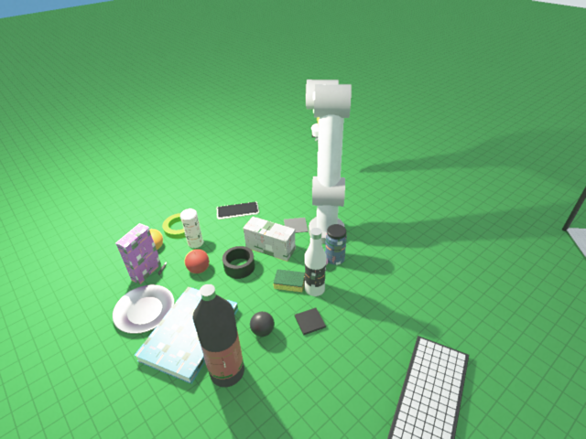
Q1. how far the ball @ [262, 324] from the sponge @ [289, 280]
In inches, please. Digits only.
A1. 7.6

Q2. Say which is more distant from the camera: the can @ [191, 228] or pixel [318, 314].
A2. can @ [191, 228]

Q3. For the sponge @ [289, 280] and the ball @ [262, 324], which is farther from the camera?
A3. sponge

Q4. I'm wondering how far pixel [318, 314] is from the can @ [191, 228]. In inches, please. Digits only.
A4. 19.4

